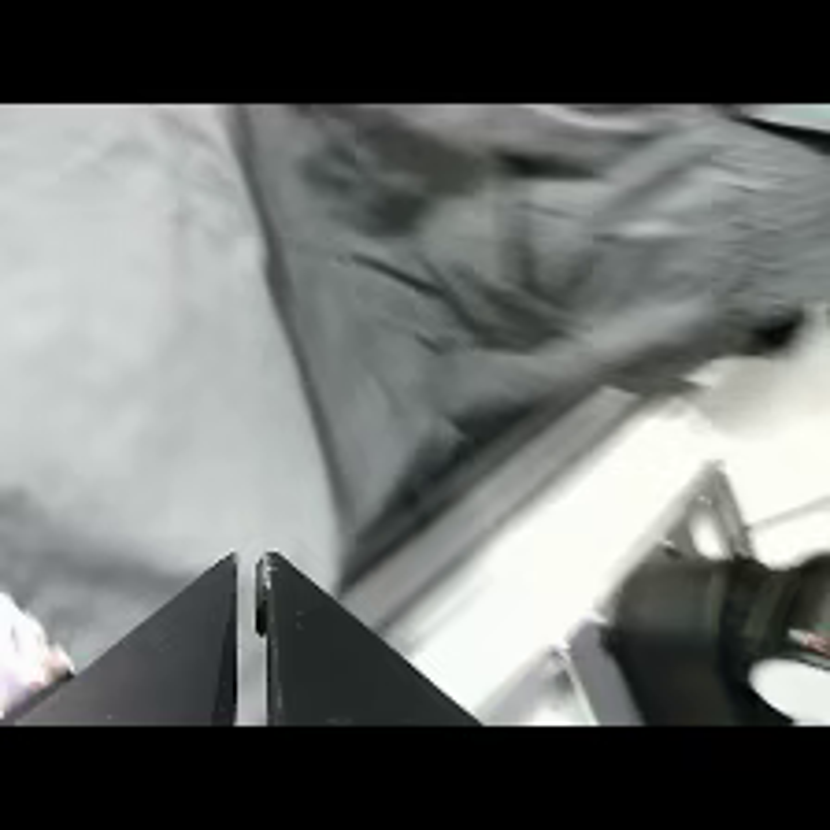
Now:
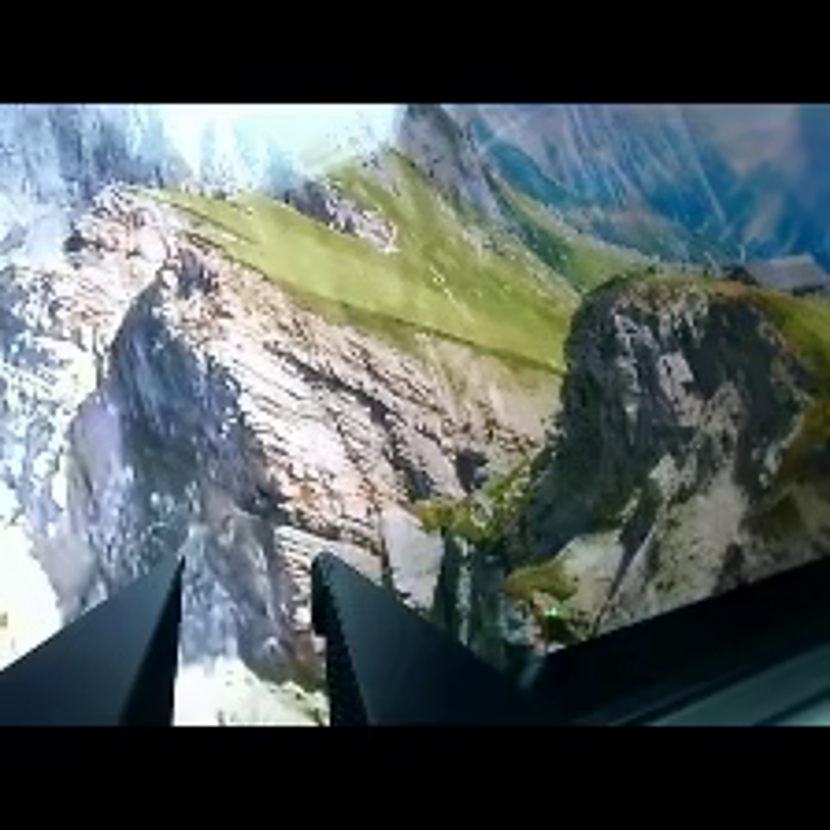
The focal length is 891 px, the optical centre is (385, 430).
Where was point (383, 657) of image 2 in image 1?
on the gripper
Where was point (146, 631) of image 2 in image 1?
on the gripper
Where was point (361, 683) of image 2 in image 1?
on the gripper
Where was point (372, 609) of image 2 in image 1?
on the gripper
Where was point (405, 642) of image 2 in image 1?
on the gripper
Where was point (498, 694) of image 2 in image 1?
on the gripper
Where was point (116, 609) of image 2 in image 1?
on the gripper
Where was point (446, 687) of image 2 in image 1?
on the gripper
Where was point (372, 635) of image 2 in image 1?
on the gripper
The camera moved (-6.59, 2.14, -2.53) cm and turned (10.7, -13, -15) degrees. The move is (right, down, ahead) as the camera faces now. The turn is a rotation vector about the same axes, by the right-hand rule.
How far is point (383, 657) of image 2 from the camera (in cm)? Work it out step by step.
Match in image 1: it moves with the camera, so can't triangulate
Depth ~ 11.7 cm
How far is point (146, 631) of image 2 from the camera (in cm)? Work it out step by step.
Match in image 1: it moves with the camera, so can't triangulate
Depth ~ 12.5 cm
